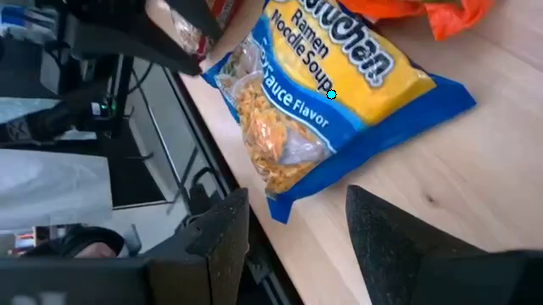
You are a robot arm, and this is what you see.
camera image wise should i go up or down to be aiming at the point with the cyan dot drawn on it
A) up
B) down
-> A
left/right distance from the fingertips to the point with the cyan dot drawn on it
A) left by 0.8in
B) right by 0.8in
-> B
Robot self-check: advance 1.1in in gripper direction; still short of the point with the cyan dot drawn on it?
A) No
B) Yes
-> B
